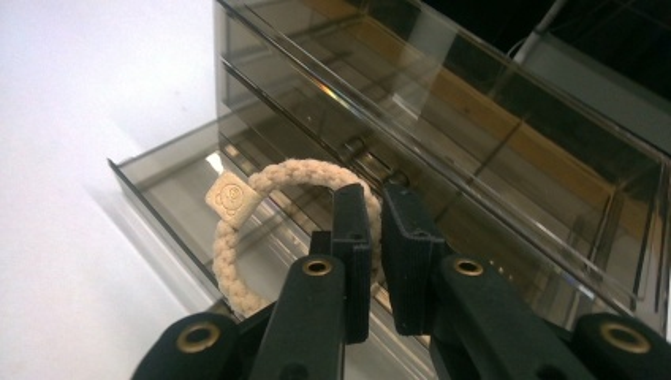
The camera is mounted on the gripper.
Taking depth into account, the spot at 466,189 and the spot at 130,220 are 7.2 in apart.
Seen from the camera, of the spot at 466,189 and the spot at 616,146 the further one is the spot at 616,146.
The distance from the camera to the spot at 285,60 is 6.5 in.
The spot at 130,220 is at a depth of 7.8 in.
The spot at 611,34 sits 49.2 in from the camera.
